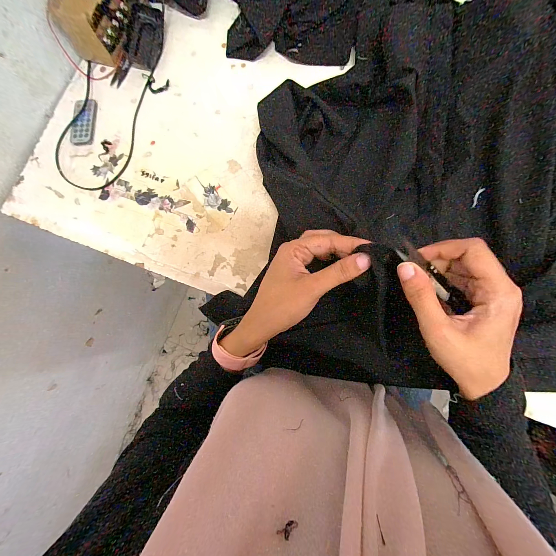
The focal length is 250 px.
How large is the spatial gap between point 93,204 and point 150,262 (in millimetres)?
142

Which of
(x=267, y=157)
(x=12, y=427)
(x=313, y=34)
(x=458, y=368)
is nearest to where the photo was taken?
(x=458, y=368)

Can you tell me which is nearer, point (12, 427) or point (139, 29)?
point (139, 29)

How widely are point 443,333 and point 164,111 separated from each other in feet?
1.688

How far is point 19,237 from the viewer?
488 mm

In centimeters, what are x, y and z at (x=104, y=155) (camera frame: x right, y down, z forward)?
(-29.2, -20.6, 42.5)

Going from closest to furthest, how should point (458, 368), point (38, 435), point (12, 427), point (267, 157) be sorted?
point (458, 368), point (267, 157), point (12, 427), point (38, 435)

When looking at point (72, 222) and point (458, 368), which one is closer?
point (458, 368)

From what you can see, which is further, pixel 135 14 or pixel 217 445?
pixel 135 14

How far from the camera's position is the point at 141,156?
0.425 m

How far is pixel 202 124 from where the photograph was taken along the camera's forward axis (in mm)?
426

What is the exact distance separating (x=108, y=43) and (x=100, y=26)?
0.080 feet

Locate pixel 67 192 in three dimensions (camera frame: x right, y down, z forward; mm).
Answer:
(-353, -143, 424)

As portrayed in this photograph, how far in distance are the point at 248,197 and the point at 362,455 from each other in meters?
0.354

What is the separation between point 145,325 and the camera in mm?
993

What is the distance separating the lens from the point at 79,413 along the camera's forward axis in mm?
788

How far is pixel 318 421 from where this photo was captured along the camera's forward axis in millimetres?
204

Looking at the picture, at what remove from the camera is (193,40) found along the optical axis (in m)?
0.442

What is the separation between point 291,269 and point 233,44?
1.459ft

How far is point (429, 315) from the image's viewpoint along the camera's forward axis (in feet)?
0.635

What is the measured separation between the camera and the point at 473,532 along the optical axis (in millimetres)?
163

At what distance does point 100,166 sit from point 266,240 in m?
0.309

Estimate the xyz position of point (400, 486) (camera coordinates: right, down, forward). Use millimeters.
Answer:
(79, 134, 163)
